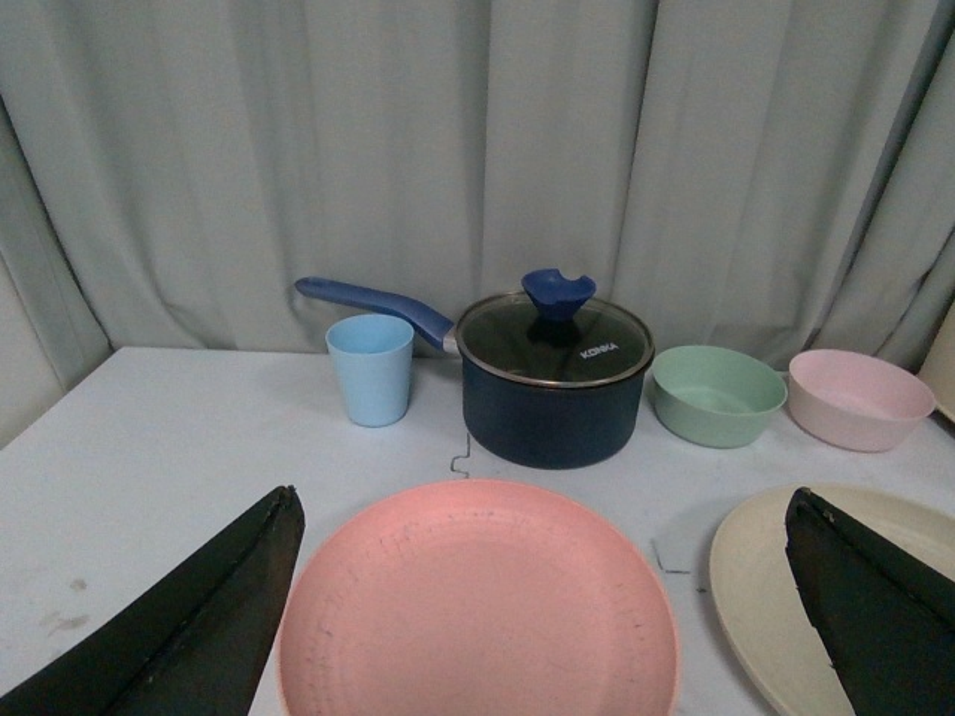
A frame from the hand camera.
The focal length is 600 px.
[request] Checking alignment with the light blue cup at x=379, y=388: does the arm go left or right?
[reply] Left.
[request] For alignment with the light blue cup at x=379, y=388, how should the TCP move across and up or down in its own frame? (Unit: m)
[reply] Left by 0.093 m; down by 0.208 m.
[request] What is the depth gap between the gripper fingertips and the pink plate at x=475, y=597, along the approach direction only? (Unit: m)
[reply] Roughly 0.184 m.
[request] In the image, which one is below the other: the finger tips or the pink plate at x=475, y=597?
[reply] The pink plate at x=475, y=597.
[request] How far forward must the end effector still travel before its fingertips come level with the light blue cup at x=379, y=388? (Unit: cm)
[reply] Roughly 36.6 cm.
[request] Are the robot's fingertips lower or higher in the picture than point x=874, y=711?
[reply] Higher.
